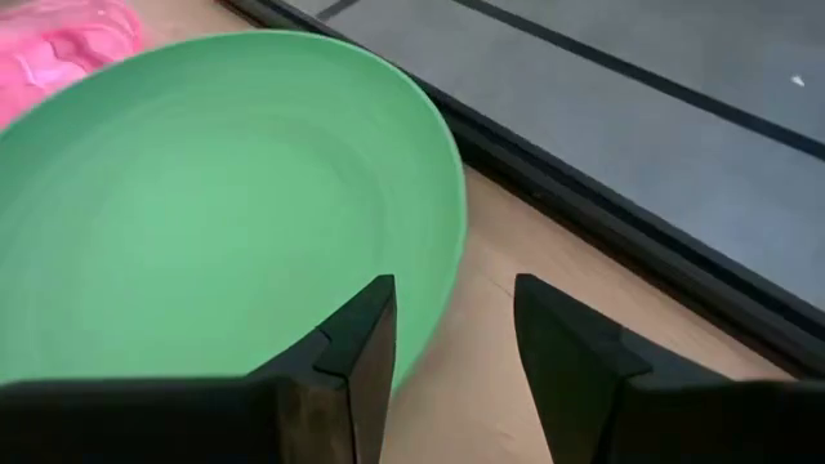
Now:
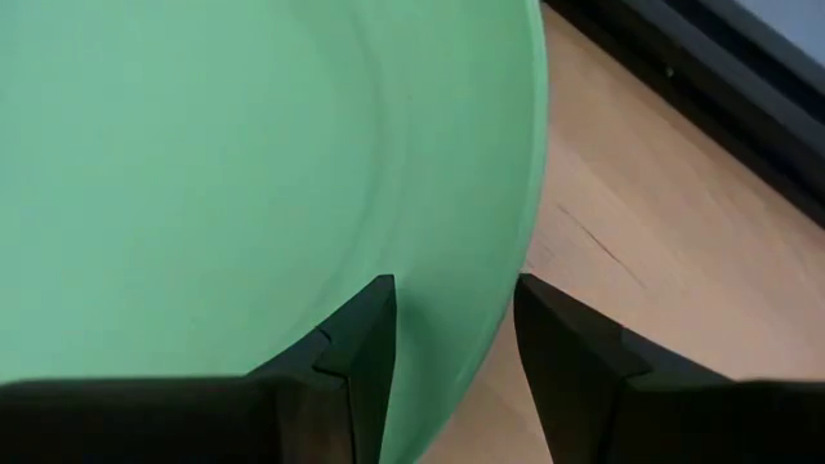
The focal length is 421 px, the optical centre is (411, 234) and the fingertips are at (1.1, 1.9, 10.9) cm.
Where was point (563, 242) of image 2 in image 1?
[478, 291]
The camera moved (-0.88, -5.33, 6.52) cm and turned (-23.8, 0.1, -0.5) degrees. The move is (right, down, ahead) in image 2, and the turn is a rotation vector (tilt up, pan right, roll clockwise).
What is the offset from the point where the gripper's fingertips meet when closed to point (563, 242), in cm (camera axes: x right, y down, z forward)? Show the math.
Same point in image 1: (478, 291)
Lens distortion: small
Corrected for the turn = (478, 291) rotated by (23.8, -0.1, 0.5) degrees = (480, 113)
Disparity in y = 113 − 242 = -129 px
Pixels from centre = 113 − 234 = -121 px
Depth = (focal length × move down − pixels from centre × move ahead) ÷ disparity = (421 × (-5.33) − (-121) × 6.52) ÷ (-129) = (-2243.93 − (-788.92)) ÷ (-129) = -1455.01 ÷ (-129) = 11.3 cm
Right of the camera = (x − centre x) × depth ÷ focal length = (563 − 411) × 11.3 ÷ 421 = 4.1 cm
Down from the camera = (y − centre y) × depth ÷ focal length = (242 − 234) × 11.3 ÷ 421 = 0.2 cm
Offset = (right, down, depth) − fingertips = (4.1, 0.2, 11.3) − (1.1, 1.9, 10.9) = (3.0, -1.7, 0.4) cm
Is that point where the fingertips would close? maybe
